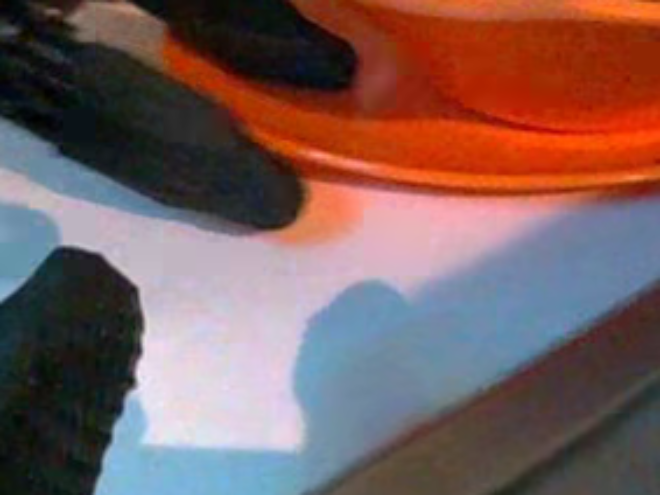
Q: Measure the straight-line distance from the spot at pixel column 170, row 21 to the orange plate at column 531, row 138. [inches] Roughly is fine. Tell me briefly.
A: roughly 4 inches
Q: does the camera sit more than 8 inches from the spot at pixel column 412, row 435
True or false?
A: False.
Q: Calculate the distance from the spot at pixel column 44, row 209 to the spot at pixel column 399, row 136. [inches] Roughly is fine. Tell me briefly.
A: 4 inches
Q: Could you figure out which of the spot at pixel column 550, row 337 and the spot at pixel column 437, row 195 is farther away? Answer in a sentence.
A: The spot at pixel column 437, row 195 is the farther one.
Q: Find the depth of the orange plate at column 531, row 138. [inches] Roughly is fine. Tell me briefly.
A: Looks like 8 inches.
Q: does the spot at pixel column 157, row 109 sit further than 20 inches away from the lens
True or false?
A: False.
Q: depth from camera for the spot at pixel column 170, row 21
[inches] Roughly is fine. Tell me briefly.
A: Somewhere near 9 inches.
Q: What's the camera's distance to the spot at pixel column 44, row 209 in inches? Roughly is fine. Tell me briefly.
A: 8 inches.
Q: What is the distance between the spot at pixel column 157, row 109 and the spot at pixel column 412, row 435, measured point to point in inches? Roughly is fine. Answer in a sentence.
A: That's roughly 4 inches.
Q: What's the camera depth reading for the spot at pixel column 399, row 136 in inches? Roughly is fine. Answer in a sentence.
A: The depth is 8 inches.
